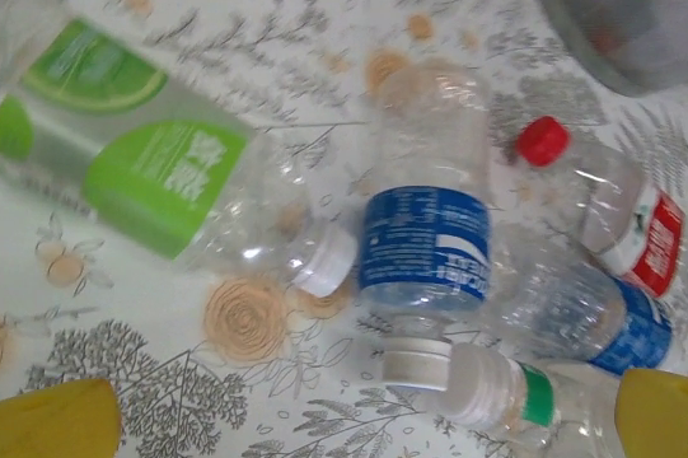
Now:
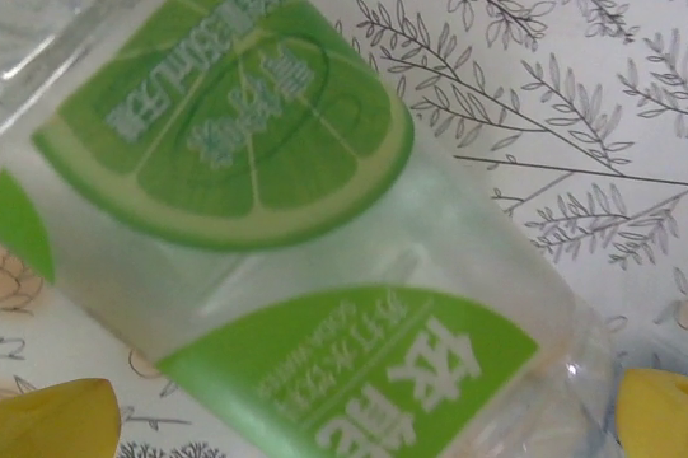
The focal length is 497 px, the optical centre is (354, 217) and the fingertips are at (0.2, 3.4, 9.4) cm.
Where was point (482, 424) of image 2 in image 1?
[237, 170]
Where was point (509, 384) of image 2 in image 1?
[242, 154]
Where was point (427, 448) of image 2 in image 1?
[216, 183]
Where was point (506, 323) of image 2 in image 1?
[231, 132]
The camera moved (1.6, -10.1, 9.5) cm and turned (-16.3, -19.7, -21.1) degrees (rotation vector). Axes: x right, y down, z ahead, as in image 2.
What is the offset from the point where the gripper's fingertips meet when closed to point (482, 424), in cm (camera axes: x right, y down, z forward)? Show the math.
Match in image 1: (237, 170)
Lens distortion: small
Corrected for the turn = (237, 170) rotated by (16.3, 19.7, 21.1) degrees = (459, 13)
Parallax in y = 13 − 424 = -411 px
Pixels from centre = 13 − 217 = -204 px
Depth = (focal length × move down − pixels from centre × move ahead) ÷ parallax = (497 × (-10.1) − (-204) × 9.5) ÷ (-411) = (-5019.7 − (-1938)) ÷ (-411) = -3081.7 ÷ (-411) = 7.5 cm
Right of the camera = (x − centre x) × depth ÷ focal length = (482 − 354) × 7.5 ÷ 497 = 1.9 cm
Down from the camera = (y − centre y) × depth ÷ focal length = (424 − 217) × 7.5 ÷ 497 = 3.1 cm
Offset = (right, down, depth) − fingertips = (1.9, 3.1, 7.5) − (0.2, 3.4, 9.4) = (1.7, -0.3, -1.9) cm
Would the fingertips close on that exact spot? maybe
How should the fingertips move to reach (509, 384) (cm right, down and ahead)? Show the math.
Match in image 1: (242, 154)
Lens distortion: small
Corrected for the turn = (242, 154) rotated by (16.3, 19.7, 21.1) degrees = (471, -4)
Parallax in y = -4 − 384 = -388 px
Pixels from centre = -4 − 217 = -221 px
Depth = (focal length × move down − pixels from centre × move ahead) ÷ parallax = (497 × (-10.1) − (-221) × 9.5) ÷ (-388) = (-5019.7 − (-2099.5)) ÷ (-388) = -2920.2 ÷ (-388) = 7.5 cm
Right of the camera = (x − centre x) × depth ÷ focal length = (509 − 354) × 7.5 ÷ 497 = 2.3 cm
Down from the camera = (y − centre y) × depth ÷ focal length = (384 − 217) × 7.5 ÷ 497 = 2.5 cm
Offset = (right, down, depth) − fingertips = (2.3, 2.5, 7.5) − (0.2, 3.4, 9.4) = (2.1, -0.9, -1.9) cm
Would the fingertips close on that exact spot? maybe
